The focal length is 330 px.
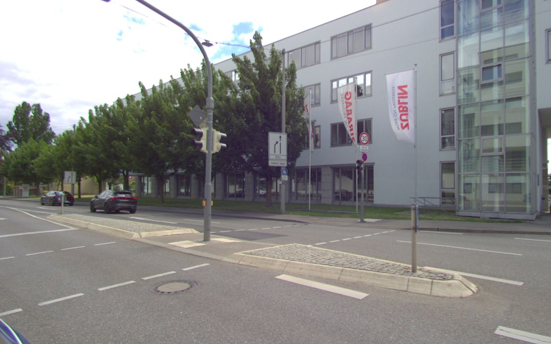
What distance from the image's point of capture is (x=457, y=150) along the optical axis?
70.8 feet

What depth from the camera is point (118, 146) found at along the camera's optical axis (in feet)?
111

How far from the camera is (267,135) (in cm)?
1921

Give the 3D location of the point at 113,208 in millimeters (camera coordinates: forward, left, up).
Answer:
(20404, 9934, -2166)

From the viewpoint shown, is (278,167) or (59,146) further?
(59,146)

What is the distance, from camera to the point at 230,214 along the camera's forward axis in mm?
19862

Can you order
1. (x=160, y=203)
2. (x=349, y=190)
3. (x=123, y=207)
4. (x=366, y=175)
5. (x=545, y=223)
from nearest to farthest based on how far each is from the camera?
(x=545, y=223) < (x=123, y=207) < (x=366, y=175) < (x=349, y=190) < (x=160, y=203)

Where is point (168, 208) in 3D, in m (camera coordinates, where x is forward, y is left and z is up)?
(26.70, 8.63, -2.89)

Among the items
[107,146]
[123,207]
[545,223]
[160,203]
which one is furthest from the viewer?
[107,146]

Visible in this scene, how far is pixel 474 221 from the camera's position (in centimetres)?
1396

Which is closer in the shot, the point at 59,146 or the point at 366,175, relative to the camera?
the point at 366,175

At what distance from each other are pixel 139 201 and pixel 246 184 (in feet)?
49.4

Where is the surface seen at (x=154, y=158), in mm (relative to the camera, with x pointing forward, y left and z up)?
(32069, 11602, 1251)

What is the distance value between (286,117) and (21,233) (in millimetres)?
14268

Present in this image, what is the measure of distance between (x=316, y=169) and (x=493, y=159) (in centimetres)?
1475

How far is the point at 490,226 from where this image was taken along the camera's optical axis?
12.1 metres

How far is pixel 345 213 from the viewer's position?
18485 millimetres

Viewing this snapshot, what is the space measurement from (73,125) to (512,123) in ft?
156

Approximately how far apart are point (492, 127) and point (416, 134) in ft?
27.6

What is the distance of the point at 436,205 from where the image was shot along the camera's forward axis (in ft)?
60.1

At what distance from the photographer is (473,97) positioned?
2006cm

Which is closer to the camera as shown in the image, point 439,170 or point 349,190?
point 439,170

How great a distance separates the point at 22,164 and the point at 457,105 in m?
68.0
